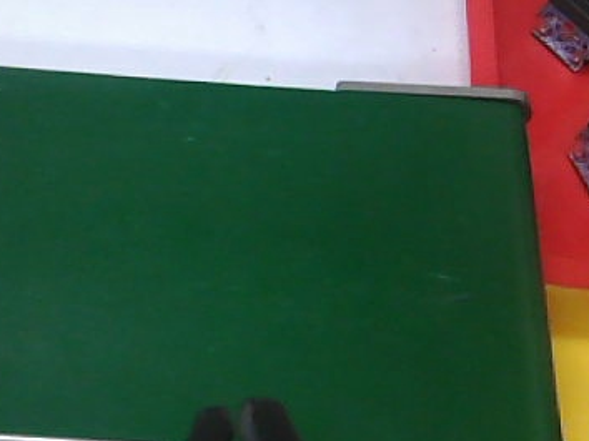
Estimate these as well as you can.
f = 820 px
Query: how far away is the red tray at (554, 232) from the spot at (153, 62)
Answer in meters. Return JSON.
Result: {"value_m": 0.213}
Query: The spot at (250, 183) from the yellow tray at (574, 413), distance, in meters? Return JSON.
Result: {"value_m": 0.167}
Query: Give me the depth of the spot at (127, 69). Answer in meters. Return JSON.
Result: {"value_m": 0.417}
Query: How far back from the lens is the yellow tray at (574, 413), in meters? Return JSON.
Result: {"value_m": 0.350}
